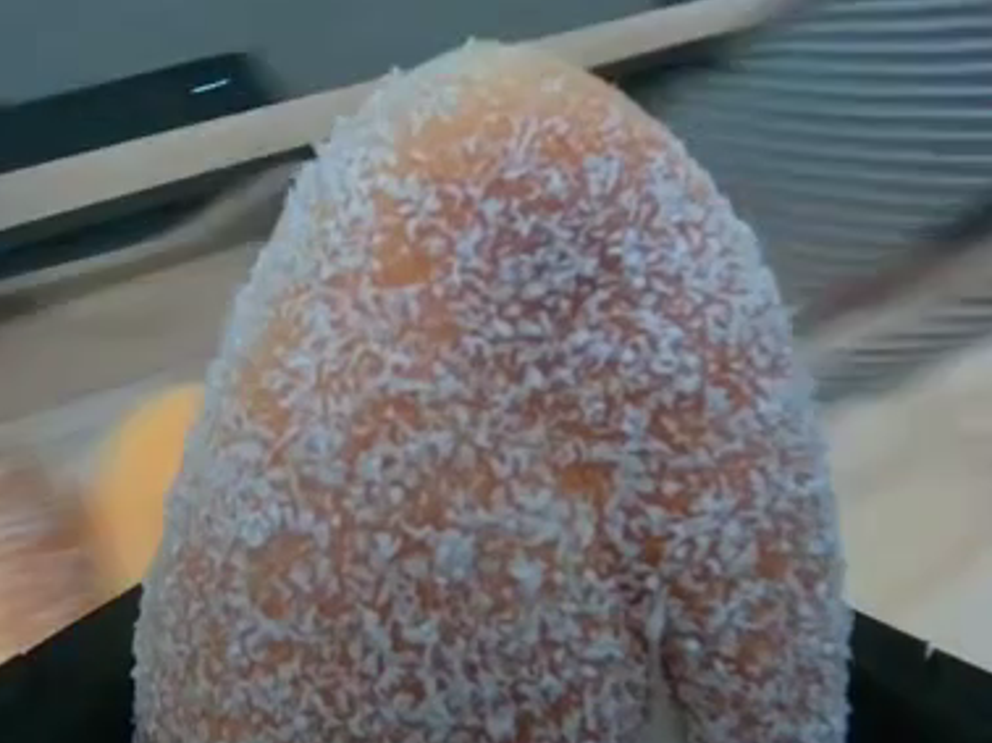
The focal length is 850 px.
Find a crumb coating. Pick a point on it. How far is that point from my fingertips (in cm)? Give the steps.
Where the fingertips would meet: pixel (457, 577), depth ≈ 11.0 cm
Crumb coating: pixel (492, 447), depth ≈ 6.4 cm
Ahead = object depth − fingertip depth = 6.4 − 11.0 = -4.6 cm
Right of the fingertips ≈ -0.2 cm
Down from the fingertips ≈ -1.8 cm
Total distance = √(ahead² + right² + down²) = √((-4.6)² + (-0.2)² + (-1.8)²) = 4.9 cm
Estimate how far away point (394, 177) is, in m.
0.068
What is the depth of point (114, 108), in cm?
29.7
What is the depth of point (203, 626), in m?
0.067
